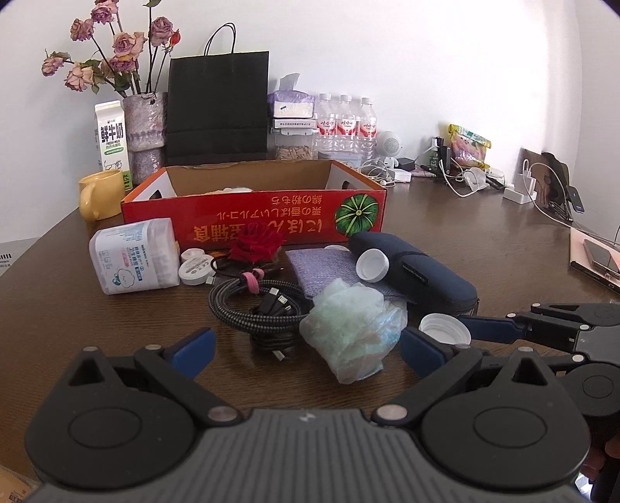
Q1. If the wrist camera rolled 180 degrees about its lens axis, on which side of the yellow mug would the red fabric rose seen at x=257, y=243 appear, right or left?
A1. left

Q2. Suppose I rotate this shot 90° counterclockwise to make it portrait. Will the yellow mug sit higher or lower in the frame than the red fabric rose seen at x=257, y=243?
A2. lower

